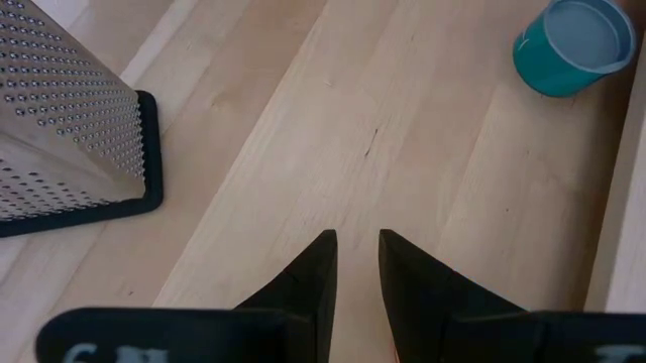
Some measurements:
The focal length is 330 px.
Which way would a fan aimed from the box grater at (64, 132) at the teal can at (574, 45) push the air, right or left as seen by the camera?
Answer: right
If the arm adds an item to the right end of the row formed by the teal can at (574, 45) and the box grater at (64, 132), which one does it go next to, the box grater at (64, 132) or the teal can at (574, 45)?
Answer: the teal can
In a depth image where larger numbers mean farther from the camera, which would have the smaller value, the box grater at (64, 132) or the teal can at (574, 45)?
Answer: the box grater
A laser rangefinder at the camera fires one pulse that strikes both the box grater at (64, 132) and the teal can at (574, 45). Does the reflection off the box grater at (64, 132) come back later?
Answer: no
